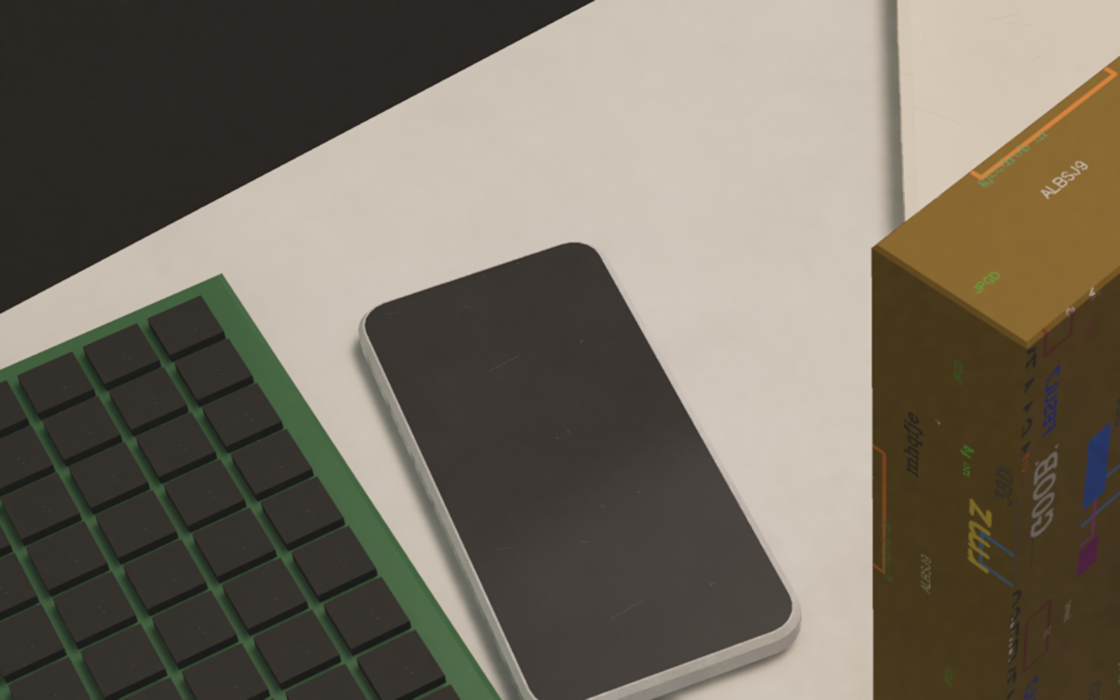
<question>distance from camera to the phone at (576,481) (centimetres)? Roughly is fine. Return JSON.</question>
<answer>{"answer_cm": 69}</answer>
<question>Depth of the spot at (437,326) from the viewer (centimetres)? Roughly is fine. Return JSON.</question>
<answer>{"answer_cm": 73}</answer>
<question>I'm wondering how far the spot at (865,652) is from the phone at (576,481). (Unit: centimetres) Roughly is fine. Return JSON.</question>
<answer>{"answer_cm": 9}</answer>
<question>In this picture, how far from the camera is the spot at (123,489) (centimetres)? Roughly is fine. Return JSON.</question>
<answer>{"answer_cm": 69}</answer>
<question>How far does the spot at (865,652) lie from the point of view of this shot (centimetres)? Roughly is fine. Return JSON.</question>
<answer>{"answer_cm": 66}</answer>
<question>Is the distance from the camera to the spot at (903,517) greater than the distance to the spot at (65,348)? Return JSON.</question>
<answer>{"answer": false}</answer>
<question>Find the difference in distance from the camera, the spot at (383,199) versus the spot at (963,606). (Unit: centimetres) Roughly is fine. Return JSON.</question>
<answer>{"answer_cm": 22}</answer>
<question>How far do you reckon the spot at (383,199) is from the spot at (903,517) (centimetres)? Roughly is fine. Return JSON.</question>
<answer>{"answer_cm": 27}</answer>
